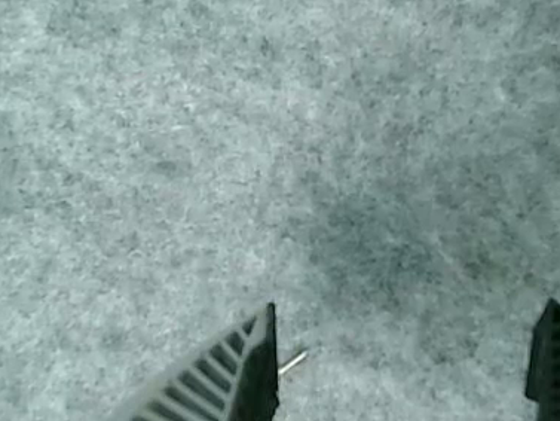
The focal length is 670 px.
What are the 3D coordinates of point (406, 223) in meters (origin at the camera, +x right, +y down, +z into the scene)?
(0.029, 0.003, 0.150)

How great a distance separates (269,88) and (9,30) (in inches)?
2.32

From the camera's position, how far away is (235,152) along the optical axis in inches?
6.03

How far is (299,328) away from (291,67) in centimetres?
5.9

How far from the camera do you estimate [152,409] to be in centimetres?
9.7

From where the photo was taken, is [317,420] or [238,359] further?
[317,420]

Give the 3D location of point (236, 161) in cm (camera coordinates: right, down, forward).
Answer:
(-1.0, -1.1, 15.3)

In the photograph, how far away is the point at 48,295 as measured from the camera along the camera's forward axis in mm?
161

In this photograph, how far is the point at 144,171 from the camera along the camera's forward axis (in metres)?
0.156

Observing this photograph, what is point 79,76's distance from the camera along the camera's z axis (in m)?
0.156

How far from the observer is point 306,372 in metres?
0.155

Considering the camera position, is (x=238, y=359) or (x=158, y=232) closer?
(x=238, y=359)

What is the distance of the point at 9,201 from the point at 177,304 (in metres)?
0.044

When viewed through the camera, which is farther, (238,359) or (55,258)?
(55,258)

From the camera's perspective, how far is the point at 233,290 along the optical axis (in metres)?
0.156

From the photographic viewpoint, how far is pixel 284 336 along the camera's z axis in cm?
15.5

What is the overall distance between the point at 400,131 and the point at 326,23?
1.14 inches

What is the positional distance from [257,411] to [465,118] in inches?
3.11

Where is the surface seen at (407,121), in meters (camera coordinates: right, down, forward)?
(0.029, -0.020, 0.148)

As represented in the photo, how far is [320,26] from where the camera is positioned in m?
0.149

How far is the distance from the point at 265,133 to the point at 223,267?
3.2 centimetres
